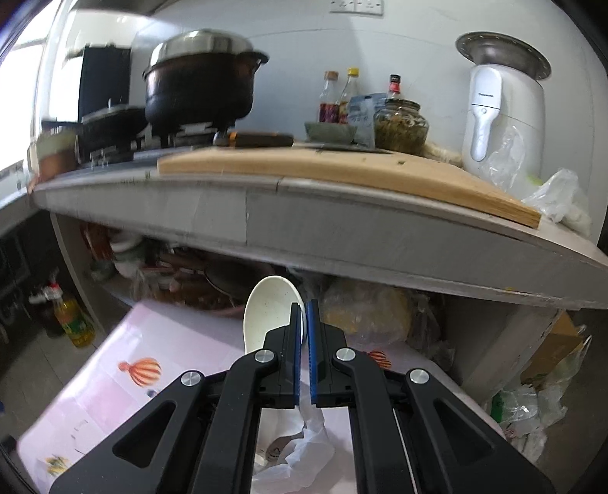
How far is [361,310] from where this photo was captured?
410 mm

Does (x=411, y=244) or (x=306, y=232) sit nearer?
(x=411, y=244)

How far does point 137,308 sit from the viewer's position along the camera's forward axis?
16.20 inches

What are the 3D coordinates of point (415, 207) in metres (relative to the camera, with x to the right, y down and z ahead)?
(0.092, -0.033, 0.179)

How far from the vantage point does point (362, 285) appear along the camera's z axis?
43.6cm

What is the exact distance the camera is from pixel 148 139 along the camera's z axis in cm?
74.0

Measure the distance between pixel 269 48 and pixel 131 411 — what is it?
99.9 centimetres

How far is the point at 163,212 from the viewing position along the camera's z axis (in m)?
0.253

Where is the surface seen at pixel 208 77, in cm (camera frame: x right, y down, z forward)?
(-18.8, -33.6, 35.4)

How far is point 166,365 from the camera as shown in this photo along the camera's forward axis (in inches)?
12.78

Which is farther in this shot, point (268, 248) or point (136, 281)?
point (136, 281)

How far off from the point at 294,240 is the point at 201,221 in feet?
0.354

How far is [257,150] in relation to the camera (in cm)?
26.3

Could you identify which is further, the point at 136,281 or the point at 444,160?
the point at 136,281

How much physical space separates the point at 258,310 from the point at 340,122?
24.92 inches

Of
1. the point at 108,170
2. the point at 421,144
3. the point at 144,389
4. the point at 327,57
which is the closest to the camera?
the point at 144,389

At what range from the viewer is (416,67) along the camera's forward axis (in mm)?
503

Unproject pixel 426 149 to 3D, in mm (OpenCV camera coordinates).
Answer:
(284, -227, 465)

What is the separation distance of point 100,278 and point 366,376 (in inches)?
38.52

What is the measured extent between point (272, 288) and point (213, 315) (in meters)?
0.355

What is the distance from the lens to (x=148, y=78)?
340 mm

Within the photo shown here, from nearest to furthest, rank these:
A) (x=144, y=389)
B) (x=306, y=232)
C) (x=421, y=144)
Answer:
(x=306, y=232)
(x=144, y=389)
(x=421, y=144)

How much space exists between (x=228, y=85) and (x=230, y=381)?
51.6 cm
